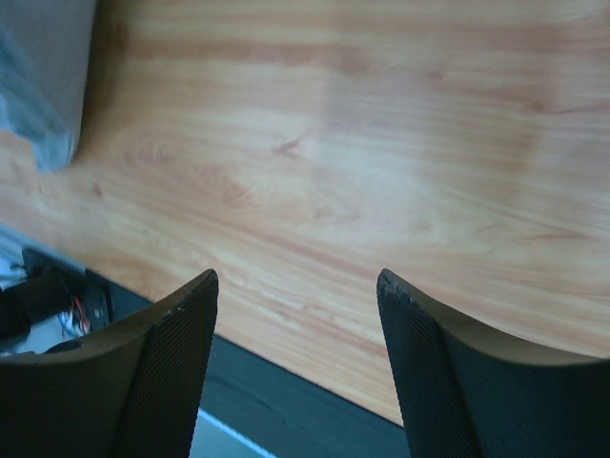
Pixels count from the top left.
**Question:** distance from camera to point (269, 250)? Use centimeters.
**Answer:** Around 30.9 cm.

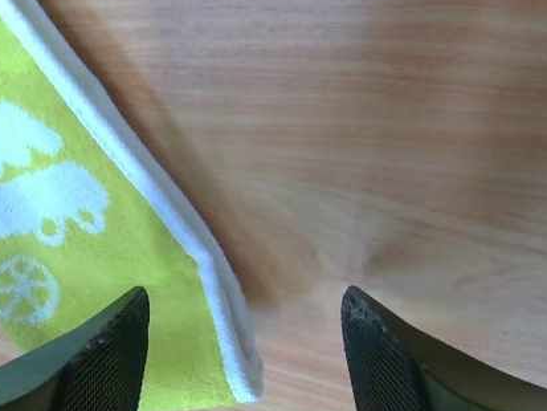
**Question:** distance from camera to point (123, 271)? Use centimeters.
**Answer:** Around 17.9 cm.

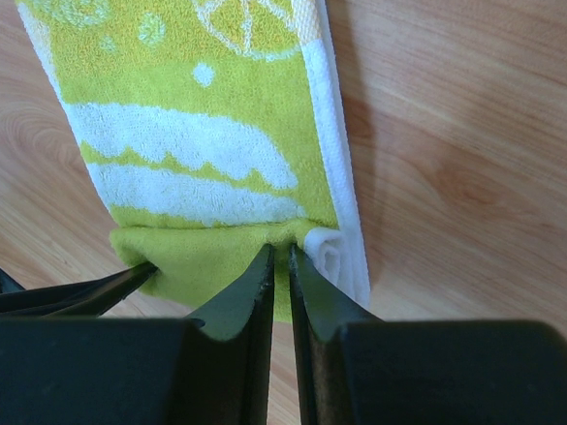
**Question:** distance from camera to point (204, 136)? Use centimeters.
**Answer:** Around 13.8 cm.

